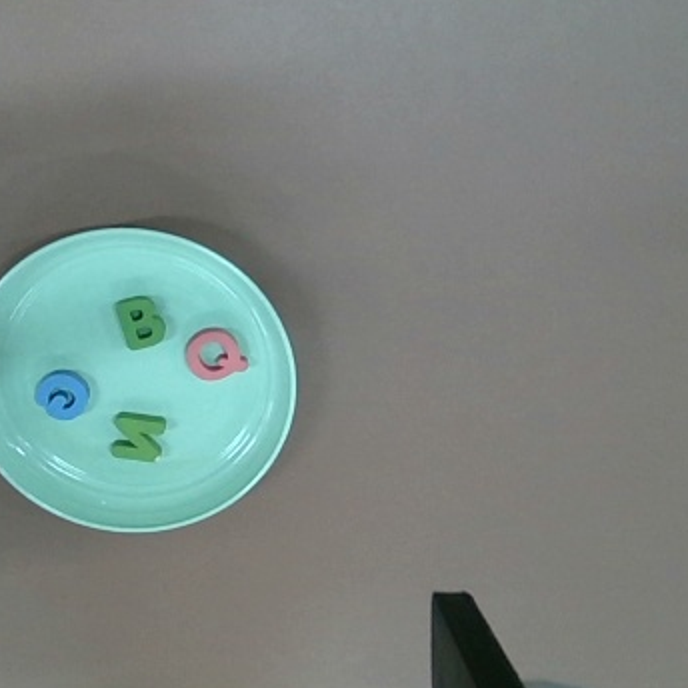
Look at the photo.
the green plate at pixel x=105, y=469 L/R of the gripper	left
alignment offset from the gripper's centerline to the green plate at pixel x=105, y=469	left by 3 in and down by 3 in
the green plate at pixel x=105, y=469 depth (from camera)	20 in
